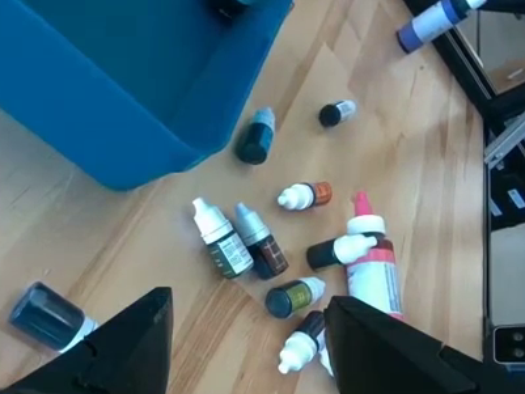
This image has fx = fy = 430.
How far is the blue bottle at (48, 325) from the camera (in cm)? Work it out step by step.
Actual span ≈ 2.0 cm
Edges: (38, 342), (66, 299)
Span in pixels = sqrt((66 - 38)^2 + (342 - 299)^2) = 51 px
Distance from the camera = focal length * actual span / span in pixels = 430 * 2.0 / 51 = 16.9 cm
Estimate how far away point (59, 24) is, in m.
0.23
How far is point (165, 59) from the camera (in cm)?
27.6
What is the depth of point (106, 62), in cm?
24.6
